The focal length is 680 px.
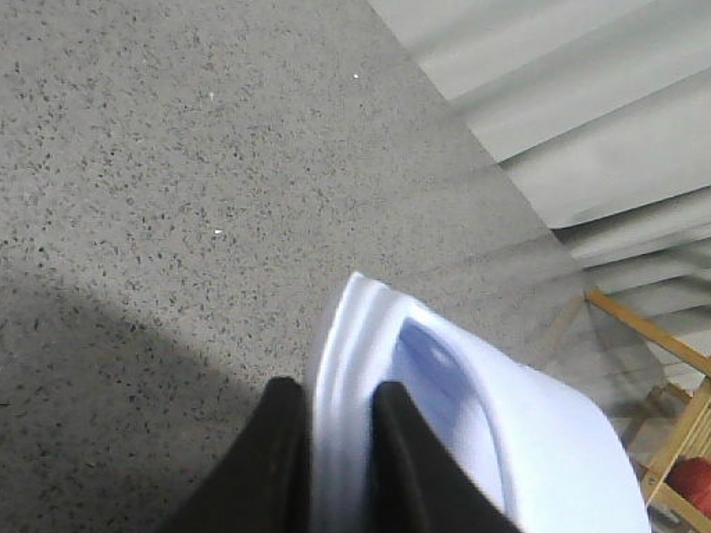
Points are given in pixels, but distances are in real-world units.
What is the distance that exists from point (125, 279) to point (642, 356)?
44.59 inches

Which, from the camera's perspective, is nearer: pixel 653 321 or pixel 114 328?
pixel 114 328

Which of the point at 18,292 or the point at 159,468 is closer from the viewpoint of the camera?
the point at 18,292

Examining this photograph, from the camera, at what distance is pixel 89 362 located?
25.9 cm

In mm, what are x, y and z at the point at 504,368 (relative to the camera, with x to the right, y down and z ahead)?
(31, 21, 145)

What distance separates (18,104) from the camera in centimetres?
26.2

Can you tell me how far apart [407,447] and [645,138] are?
2.612 ft

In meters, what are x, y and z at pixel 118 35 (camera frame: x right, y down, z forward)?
(-0.112, -0.110, 0.320)

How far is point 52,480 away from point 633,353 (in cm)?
110.3

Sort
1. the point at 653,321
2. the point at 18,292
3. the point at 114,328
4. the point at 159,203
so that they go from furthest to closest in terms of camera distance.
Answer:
the point at 653,321 → the point at 159,203 → the point at 114,328 → the point at 18,292

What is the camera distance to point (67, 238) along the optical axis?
0.265m

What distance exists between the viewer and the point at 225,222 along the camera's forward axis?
35.0 cm

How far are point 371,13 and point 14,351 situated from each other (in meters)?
0.464

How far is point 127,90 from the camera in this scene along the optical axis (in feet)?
1.033

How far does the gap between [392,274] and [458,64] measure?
280mm

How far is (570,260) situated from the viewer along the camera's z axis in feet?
3.224

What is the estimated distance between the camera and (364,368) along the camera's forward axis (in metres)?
0.108

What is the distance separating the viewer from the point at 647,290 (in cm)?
112.8

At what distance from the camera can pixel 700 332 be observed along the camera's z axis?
1225mm

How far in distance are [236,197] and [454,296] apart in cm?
27.5

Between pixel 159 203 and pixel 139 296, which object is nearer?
pixel 139 296

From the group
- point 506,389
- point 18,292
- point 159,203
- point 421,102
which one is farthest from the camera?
point 421,102

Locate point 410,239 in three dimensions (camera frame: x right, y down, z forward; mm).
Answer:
(43, -21, 539)
